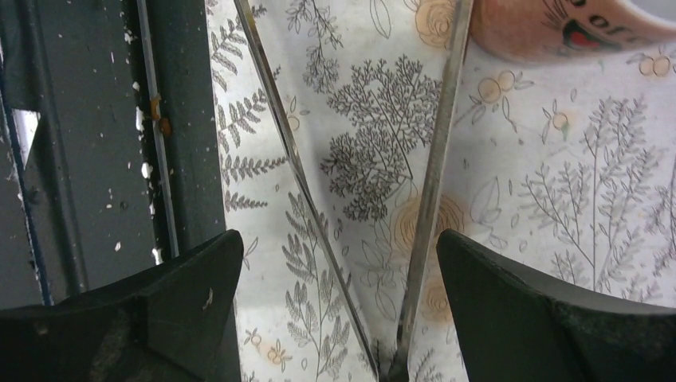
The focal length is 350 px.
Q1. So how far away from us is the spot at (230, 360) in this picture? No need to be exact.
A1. roughly 19 centimetres

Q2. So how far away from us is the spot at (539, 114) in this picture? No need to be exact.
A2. roughly 18 centimetres

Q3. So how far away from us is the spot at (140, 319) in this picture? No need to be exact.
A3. roughly 8 centimetres

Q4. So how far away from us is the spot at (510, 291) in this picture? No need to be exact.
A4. roughly 9 centimetres

